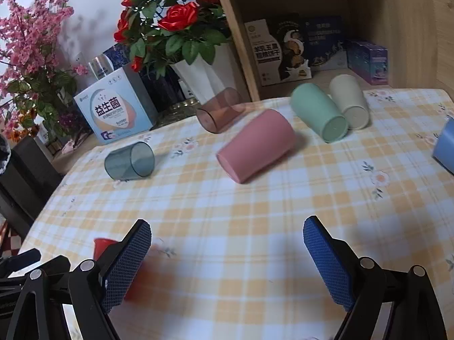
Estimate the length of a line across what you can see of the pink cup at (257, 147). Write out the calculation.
Physical size ≈ 6.3 cm
Edges: (243, 128), (269, 163)
Size in pixels = √((269 − 243)² + (163 − 128)²) = 44 px
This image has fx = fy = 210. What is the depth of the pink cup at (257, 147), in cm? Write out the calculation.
Distance = focal length × physical size / size in pixels = 210 × 6.3 / 44 = 30.1 cm
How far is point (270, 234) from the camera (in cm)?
22.4
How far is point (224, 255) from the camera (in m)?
0.22
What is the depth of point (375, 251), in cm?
16.1
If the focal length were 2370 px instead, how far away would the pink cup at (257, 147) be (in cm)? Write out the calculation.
Distance = focal length × physical size / size in pixels = 2370 × 6.3 / 44 = 339.3 cm
